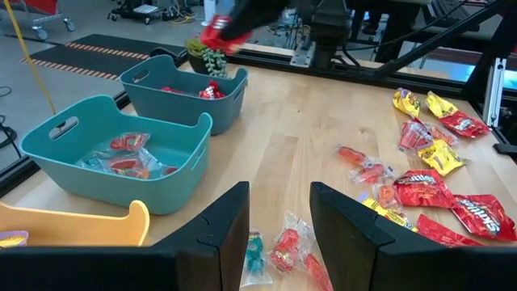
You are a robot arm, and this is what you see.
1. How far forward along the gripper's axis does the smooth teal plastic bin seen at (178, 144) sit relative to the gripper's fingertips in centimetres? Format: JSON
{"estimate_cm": 28.5}
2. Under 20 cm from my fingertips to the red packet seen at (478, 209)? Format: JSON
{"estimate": false}
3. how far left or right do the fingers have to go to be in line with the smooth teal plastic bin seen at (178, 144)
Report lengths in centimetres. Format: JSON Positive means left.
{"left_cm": 13.7}
